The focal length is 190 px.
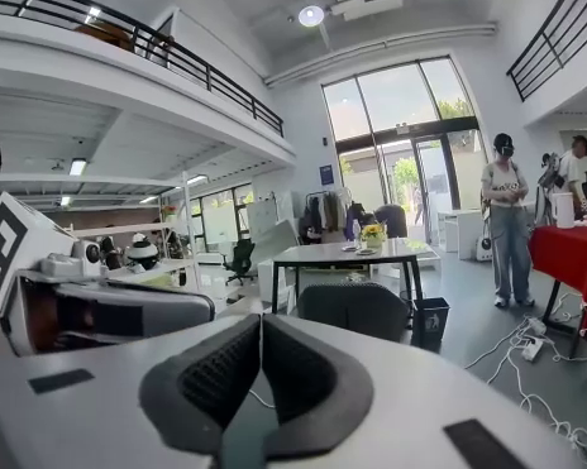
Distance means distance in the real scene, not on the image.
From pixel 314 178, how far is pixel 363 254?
3.642 meters

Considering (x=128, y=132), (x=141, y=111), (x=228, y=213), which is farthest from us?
(x=228, y=213)

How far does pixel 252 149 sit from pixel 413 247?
297.5 centimetres

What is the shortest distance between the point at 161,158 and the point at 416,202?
575.7 centimetres

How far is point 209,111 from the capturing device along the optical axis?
80.90 inches

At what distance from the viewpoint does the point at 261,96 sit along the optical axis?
4053 millimetres

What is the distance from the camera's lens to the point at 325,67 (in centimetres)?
391.3

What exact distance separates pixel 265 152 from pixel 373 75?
148.64 inches

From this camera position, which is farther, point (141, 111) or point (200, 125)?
point (200, 125)

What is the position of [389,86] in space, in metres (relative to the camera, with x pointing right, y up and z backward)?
(2.584, 3.651, -3.922)

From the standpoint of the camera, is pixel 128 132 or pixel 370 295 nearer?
pixel 370 295

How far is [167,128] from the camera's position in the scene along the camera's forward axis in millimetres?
2181

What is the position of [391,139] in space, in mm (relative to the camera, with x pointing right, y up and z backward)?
(2435, 2220, -4162)

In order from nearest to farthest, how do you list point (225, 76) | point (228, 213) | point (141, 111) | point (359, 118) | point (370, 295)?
1. point (370, 295)
2. point (141, 111)
3. point (225, 76)
4. point (359, 118)
5. point (228, 213)

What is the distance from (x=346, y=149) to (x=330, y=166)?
25.34 inches

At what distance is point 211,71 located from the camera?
2.352m

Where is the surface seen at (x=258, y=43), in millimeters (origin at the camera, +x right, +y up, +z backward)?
(-683, 4897, -3505)

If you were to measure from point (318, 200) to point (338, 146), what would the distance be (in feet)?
5.215

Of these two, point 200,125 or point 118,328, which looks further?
point 200,125

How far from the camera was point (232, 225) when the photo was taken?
5923mm

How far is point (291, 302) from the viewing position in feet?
7.047

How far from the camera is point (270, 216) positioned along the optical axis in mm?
4755

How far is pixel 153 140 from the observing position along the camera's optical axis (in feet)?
7.786
